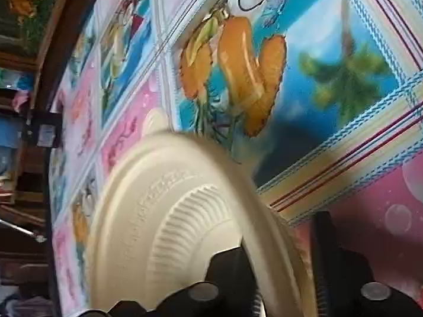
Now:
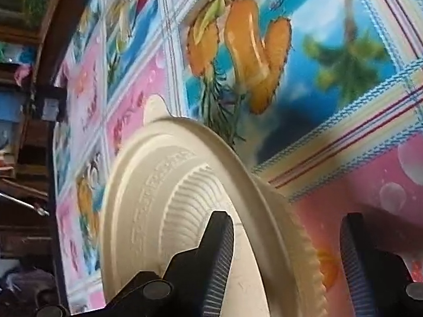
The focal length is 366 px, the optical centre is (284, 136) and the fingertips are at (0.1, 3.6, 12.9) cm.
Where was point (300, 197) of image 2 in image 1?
[301, 222]
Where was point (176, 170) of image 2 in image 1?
[172, 191]
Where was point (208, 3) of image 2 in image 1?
[201, 24]
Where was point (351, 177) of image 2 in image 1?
[353, 199]
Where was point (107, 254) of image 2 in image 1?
[95, 277]
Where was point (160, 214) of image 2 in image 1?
[152, 238]
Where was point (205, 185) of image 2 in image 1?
[200, 208]
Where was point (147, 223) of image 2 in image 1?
[138, 247]
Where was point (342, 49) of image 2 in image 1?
[339, 64]
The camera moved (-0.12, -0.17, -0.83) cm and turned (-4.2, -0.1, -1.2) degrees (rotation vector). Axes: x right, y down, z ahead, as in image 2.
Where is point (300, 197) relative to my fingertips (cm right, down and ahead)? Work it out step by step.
Same point in image 1: (301, 222)
Lens distortion: small
Without the rotation = (301, 222) rotated by (4.2, 0.1, 1.2) degrees = (300, 194)
Disparity in y = 194 - 197 = -3 px, too small to triangulate
Depth ≈ 14.5 cm
Right of the camera = (x - centre x) * depth / focal length = (300 - 284) * 14.5 / 366 = 0.6 cm
Down from the camera = (y - centre y) * depth / focal length = (197 - 136) * 14.5 / 366 = 2.4 cm
Offset = (right, down, depth) - fingertips = (0.6, 2.4, 14.5) - (0.1, 3.6, 12.9) = (0.5, -1.2, 1.6) cm
Between the fingers? no
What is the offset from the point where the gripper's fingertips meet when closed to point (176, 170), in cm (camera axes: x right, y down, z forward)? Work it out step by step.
Same point in image 1: (172, 191)
Lens distortion: small
Without the rotation = (172, 191) rotated by (4.2, 0.1, 1.2) degrees = (173, 161)
Disparity in y = 161 - 170 = -9 px, too small to triangulate
Depth ≈ 17.4 cm
Right of the camera ≈ -5.3 cm
Down from the camera ≈ 1.7 cm
Offset = (right, down, depth) - fingertips = (-5.3, 1.7, 17.4) - (0.1, 3.6, 12.9) = (-5.4, -1.9, 4.5) cm
Between the fingers? no
